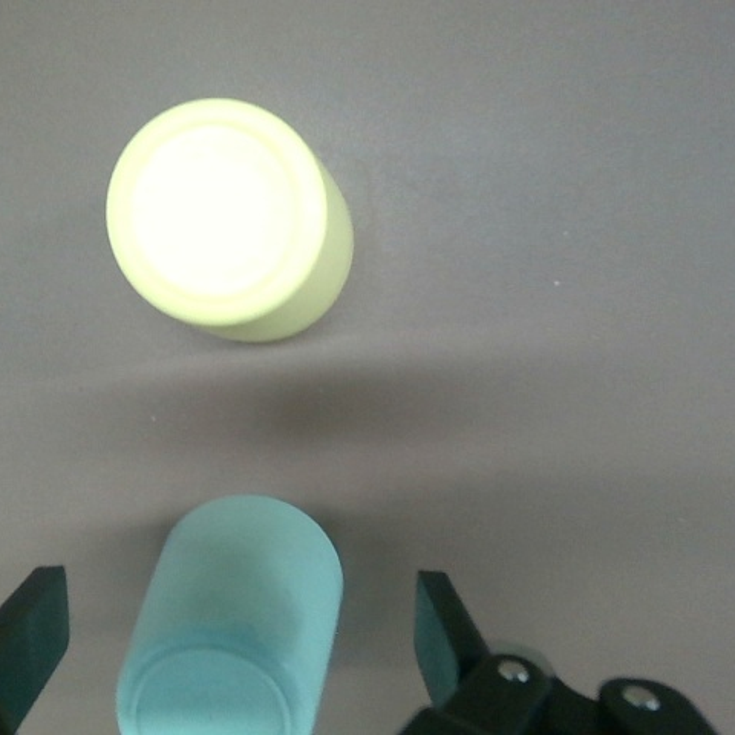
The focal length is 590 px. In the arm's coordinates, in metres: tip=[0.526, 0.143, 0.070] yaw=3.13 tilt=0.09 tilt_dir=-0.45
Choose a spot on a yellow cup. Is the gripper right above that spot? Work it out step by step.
Yellow cup: at (227, 218)
Spot straight below the gripper: (265, 526)
Error right in the picture ≈ -0.002 m
Error up in the picture ≈ 0.098 m
Picture right, in the arm's axes = (cos(yaw), sin(yaw)) = (cos(3.13), sin(3.13)) = (-1.000, 0.012)
Picture up, in the arm's axes = (-sin(yaw), cos(yaw)) = (-0.012, -1.000)
Move = error right × picture right + error up × picture up = -0.002 × (-1.000, 0.012) + 0.098 × (-0.012, -1.000) = (0.001, -0.098) m
Target = tip + move = (0.526, 0.143) + (0.001, -0.098) = (0.527, 0.045) m
Distance to move = √(0.001² + (-0.098)²) = 0.098 m
Lined up (within 0.02 m)? 0.098 ≥ 0.02, so no
